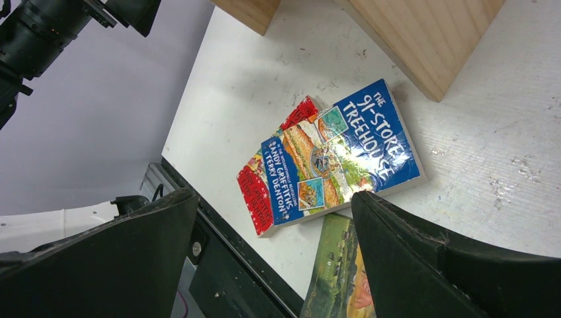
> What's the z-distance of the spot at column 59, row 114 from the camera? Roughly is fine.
668 mm
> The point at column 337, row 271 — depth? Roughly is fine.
363 mm
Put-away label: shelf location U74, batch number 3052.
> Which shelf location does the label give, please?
Shelf location U74.
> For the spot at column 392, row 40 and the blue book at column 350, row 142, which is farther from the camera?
The blue book at column 350, row 142
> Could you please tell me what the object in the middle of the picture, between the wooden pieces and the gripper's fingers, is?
It is a book with a blue, illustrated cover titled The 91-Storey Treehouse.
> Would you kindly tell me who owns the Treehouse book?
I'm sorry, but the photo can't show who owns it.
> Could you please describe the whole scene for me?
The view looks down on a pale, speckled surface where colourful books are lying, with light wooden pieces at the top. Two dark gripper fingers reach in from the bottom, and dark equipment can be seen on the left against a grey background.
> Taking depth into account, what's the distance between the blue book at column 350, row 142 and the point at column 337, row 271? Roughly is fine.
164 mm
